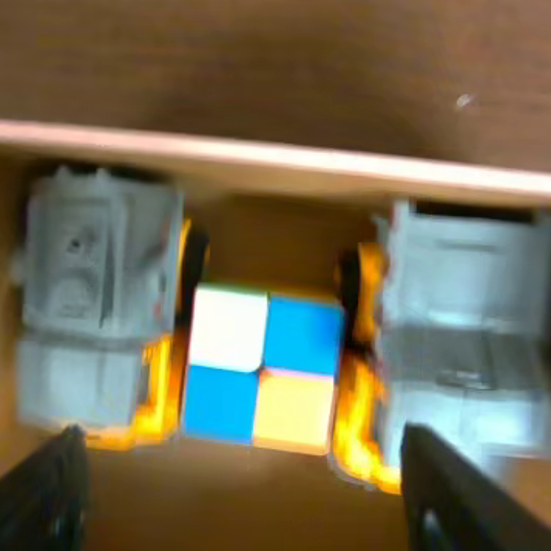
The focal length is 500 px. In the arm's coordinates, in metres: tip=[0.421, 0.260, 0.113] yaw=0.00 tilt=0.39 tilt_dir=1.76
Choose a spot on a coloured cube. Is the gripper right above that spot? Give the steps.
Coloured cube: pixel (264, 366)
Going straight down, the gripper lands at: (248, 366)
Error right in the image: about 0.006 m
Error up in the image: about 0.000 m
Image right, in the arm's axes = (cos(yaw), sin(yaw)) = (cos(0.00), sin(0.00)) = (1.000, 0.000)
Image up, in the arm's axes = (-sin(yaw), cos(yaw)) = (0.000, 1.000)
Move = error right * image right + error up * image up = 0.006 * (1.000, 0.000) + 0.000 * (0.000, 1.000) = (0.006, 0.000) m
Goal = tip + move = (0.421, 0.260) + (0.006, 0.000) = (0.427, 0.260) m
Length of the move = sqrt(0.006^2 + 0.000^2) = 0.006 m
Lined up (within 0.02 m)? 0.006 < 0.02, so yes
